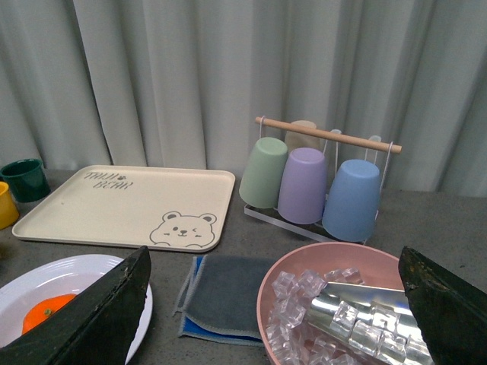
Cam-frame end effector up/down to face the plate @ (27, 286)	Down.
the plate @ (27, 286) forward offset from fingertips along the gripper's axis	0.207 metres.
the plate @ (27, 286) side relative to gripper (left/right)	Left.
